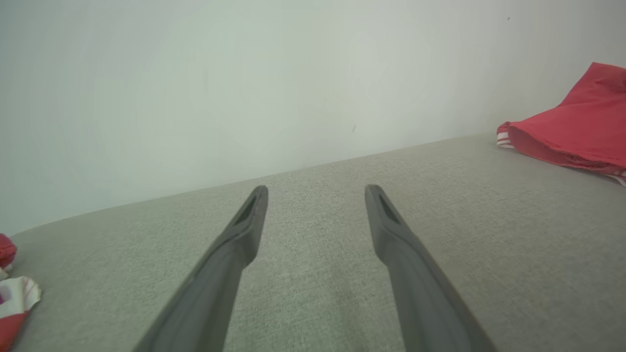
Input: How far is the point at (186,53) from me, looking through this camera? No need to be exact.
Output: 37 centimeters
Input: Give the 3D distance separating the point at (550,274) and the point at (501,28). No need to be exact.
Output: 60 centimeters
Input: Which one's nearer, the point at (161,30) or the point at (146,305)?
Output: the point at (146,305)
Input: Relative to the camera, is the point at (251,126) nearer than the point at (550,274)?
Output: no
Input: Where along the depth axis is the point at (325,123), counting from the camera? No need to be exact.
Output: 49 centimeters
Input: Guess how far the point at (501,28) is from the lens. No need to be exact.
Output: 51 centimeters
